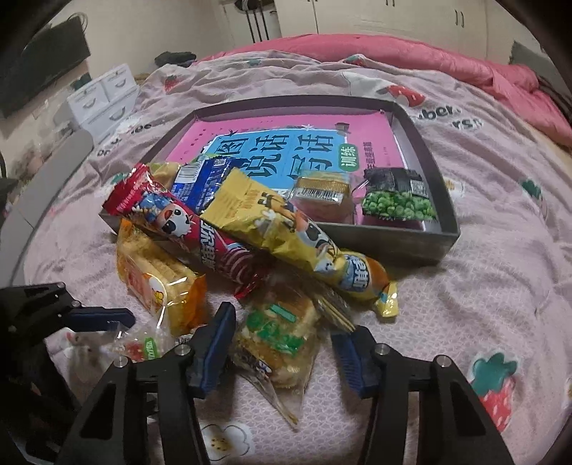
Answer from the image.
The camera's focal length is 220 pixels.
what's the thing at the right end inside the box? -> It's a clear packet with small green round things in it and a dark top.
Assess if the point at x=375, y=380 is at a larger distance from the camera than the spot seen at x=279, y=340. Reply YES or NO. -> NO
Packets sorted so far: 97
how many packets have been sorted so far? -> 97 packets have been sorted so far.
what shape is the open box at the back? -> It's a shallow rectangular box with rounded corners.
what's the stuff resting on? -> A pale, wrinkled patterned cloth
